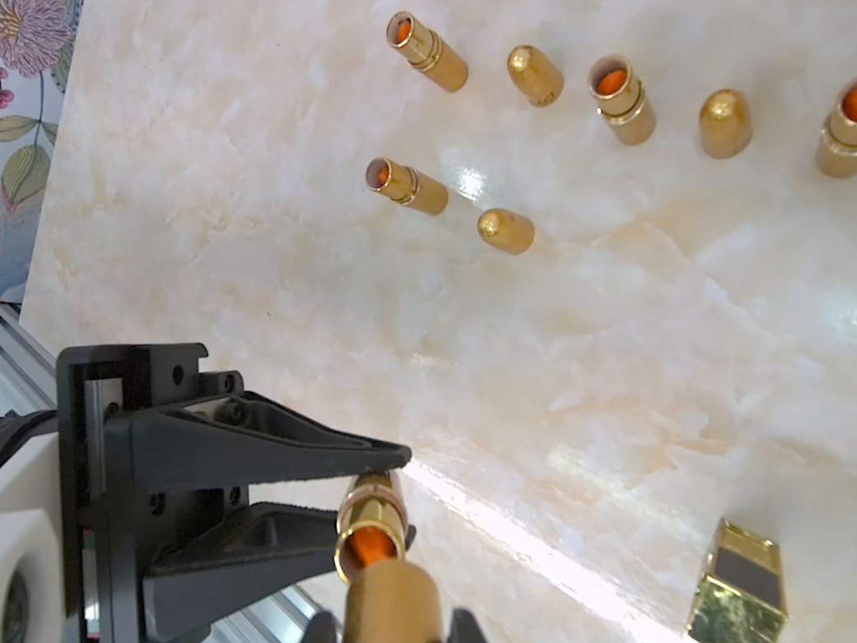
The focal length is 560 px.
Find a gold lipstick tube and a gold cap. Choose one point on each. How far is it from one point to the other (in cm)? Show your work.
Gold lipstick tube: at (417, 40), depth ≈ 27.4 cm
Gold cap: at (538, 79), depth ≈ 26.7 cm
Difference across the image ≈ 6.1 cm
Depth difference = 27.4 - 26.7 = 0.7 cm
Total distance = √(difference across the image² + depth difference²) = √(6.1² + 0.7²) = 6.1 cm
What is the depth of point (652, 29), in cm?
26.2
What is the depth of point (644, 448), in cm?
25.9
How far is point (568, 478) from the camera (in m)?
0.278
